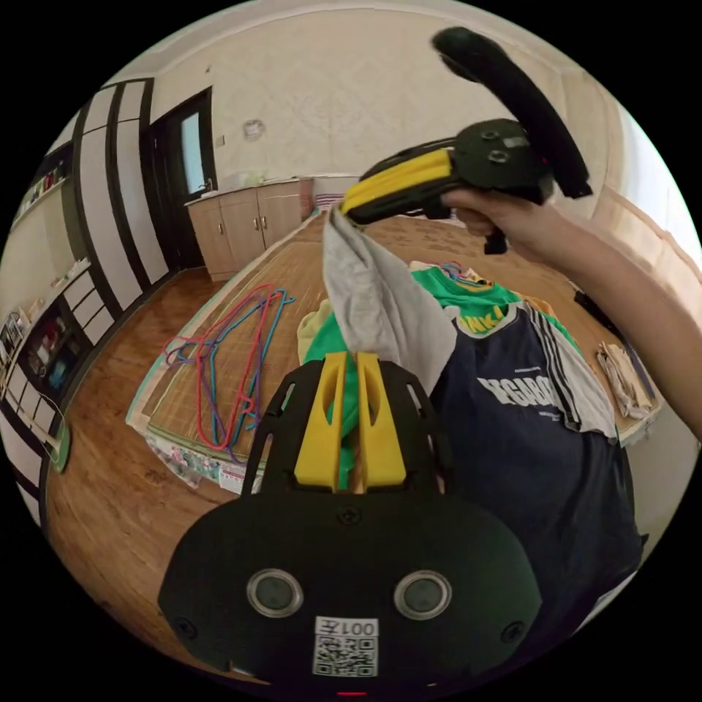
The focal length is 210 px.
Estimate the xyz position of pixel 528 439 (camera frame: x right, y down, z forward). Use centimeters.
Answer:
(23.3, 11.4, 20.2)

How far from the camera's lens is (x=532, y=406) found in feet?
0.824

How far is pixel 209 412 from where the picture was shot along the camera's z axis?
0.310 meters

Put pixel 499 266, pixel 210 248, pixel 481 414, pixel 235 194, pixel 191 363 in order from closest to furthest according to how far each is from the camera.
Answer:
pixel 481 414
pixel 191 363
pixel 499 266
pixel 235 194
pixel 210 248

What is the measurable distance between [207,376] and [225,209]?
173.9cm

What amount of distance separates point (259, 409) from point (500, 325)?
51.9 cm

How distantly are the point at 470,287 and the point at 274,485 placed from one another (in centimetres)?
62.3

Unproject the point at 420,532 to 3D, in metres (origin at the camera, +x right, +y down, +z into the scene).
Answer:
(0.017, 0.047, 0.040)

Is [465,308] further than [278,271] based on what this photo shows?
No

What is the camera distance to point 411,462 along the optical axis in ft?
0.213

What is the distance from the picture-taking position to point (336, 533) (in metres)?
0.041

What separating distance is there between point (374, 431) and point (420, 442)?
18 mm

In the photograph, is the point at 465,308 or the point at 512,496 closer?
the point at 512,496

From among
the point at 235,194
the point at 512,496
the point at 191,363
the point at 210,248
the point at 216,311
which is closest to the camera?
the point at 512,496

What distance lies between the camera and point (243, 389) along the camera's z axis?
1.143ft

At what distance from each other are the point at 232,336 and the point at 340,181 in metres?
1.796

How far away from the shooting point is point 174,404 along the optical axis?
12.13 inches

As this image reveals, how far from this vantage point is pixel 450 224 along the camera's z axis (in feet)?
5.062

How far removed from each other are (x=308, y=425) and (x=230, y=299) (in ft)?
2.101

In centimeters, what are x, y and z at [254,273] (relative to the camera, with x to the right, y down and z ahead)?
(-38.3, -31.0, 68.7)

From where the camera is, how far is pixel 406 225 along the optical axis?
1.329 metres

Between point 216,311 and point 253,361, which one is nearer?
point 253,361

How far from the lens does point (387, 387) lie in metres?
0.095
